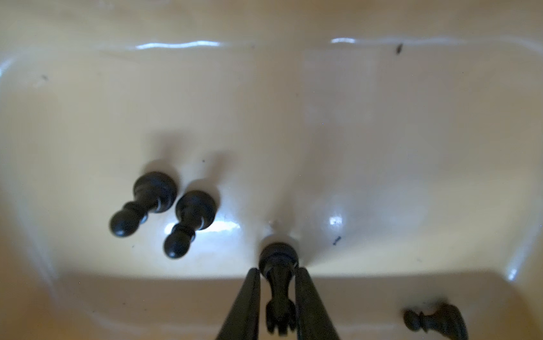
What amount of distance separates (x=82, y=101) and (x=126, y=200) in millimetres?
39

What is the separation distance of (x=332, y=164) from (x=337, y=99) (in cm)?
2.3

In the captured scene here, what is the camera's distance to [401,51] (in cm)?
6.8

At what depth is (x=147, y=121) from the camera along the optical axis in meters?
0.08

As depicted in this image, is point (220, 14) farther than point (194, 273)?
No

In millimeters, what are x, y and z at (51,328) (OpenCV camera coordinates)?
(-106, 71, 111)

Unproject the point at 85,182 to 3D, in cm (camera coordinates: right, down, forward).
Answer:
(-7.8, 0.5, 9.3)

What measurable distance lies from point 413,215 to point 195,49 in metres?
0.10

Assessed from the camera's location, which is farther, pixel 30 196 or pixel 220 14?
pixel 30 196

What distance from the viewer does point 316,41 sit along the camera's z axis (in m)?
0.07

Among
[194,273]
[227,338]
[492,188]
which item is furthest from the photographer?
[194,273]

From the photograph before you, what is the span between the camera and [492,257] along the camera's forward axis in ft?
0.33

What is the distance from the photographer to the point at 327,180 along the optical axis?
87 millimetres

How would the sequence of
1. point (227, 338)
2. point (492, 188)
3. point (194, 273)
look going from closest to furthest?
point (227, 338) → point (492, 188) → point (194, 273)

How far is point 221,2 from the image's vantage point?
6.6 cm

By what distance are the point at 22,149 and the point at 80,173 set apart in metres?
0.02

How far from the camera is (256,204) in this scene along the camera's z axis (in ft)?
0.30

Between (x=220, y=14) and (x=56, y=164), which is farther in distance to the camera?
(x=56, y=164)

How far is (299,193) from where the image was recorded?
0.09m

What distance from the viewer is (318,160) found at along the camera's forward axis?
0.274 feet

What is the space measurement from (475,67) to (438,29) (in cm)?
1.8

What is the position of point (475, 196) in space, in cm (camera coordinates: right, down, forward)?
(8.5, 1.0, 8.8)

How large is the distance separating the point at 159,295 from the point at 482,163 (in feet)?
0.52
